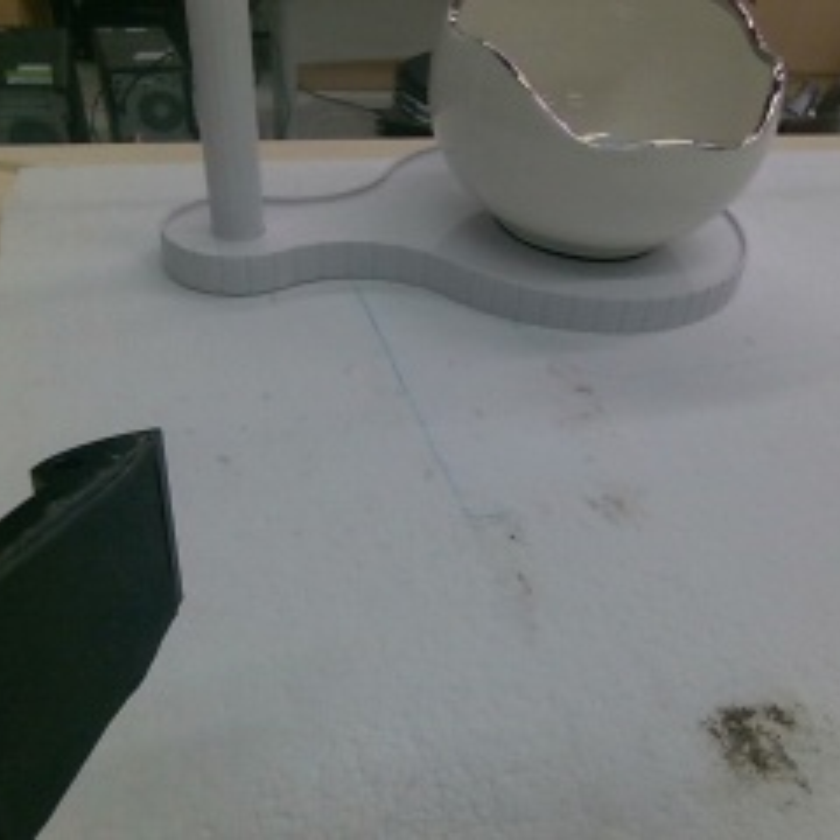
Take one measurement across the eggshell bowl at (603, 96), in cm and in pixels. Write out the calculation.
Real size ≈ 12.3 cm
Opposite edges: (435, 129), (775, 129)
Size in pixels = 775 − 435 = 340 px
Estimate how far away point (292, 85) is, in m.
1.704
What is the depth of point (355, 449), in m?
0.224
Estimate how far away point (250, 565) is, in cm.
18.7
